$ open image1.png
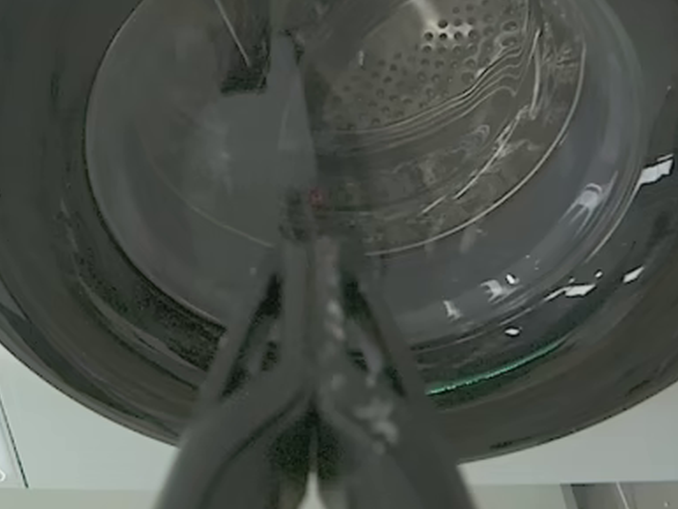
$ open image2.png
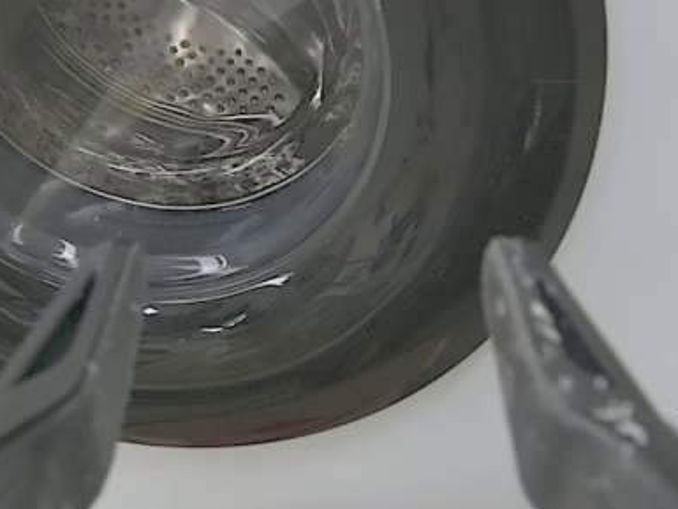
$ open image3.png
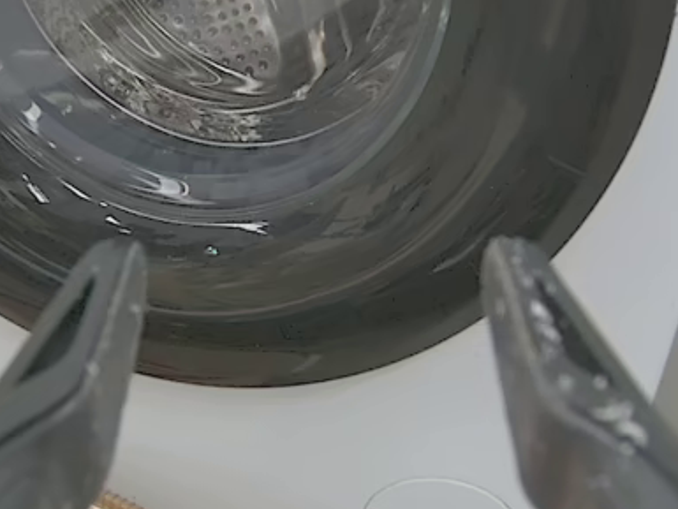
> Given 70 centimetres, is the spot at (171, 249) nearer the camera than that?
yes
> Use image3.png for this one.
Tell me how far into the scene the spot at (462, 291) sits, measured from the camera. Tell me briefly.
Its depth is about 47.1 centimetres.
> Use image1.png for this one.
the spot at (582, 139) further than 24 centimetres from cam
yes
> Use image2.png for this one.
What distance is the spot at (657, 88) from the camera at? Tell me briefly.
Close to 45.9 centimetres.
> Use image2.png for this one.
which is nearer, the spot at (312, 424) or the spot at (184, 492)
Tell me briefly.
Pretty sure it's the spot at (312, 424).
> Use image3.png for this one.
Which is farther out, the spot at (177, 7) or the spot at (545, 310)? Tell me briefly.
My answer is the spot at (177, 7).
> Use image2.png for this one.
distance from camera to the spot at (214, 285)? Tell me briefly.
Close to 54.1 centimetres.
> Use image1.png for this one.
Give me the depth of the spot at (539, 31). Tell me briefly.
Maybe 46.3 centimetres.
